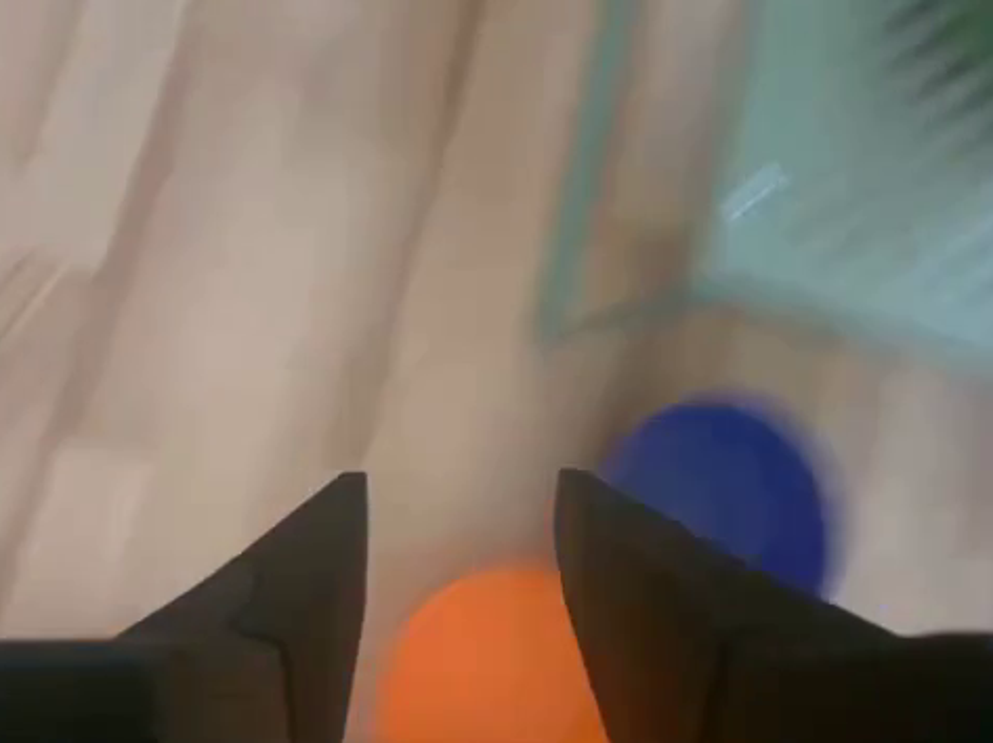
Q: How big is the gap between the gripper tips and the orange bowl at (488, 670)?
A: 24.7 centimeters
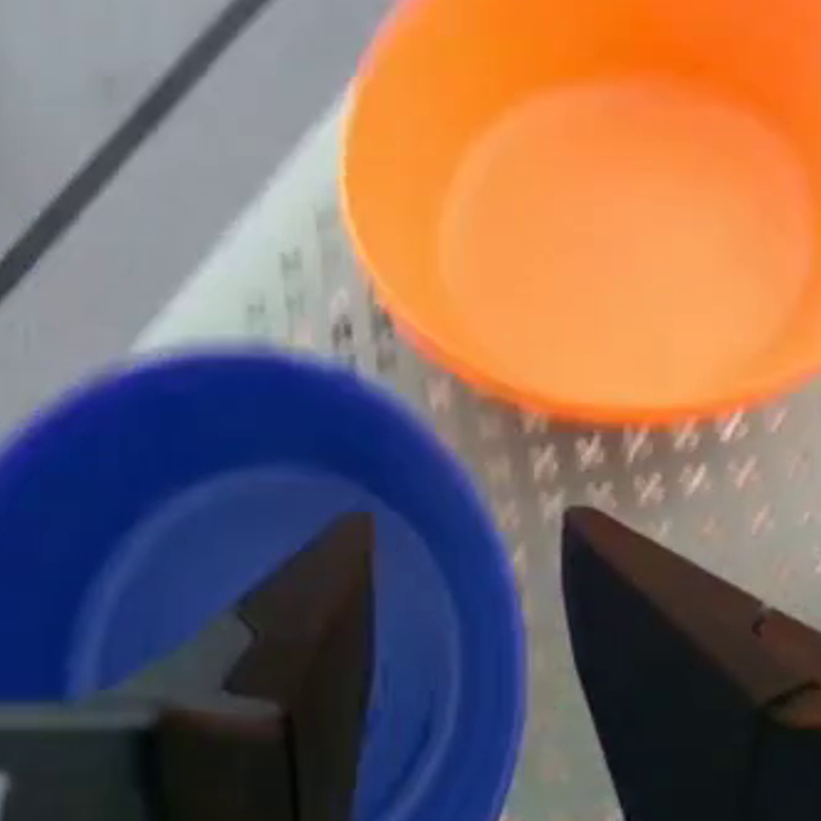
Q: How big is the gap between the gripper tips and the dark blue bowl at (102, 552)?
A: 10.8 centimeters
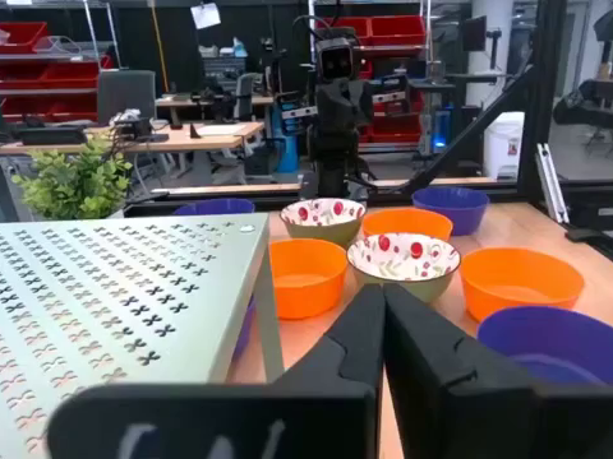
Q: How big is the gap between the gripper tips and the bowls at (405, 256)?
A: 37.8 centimeters
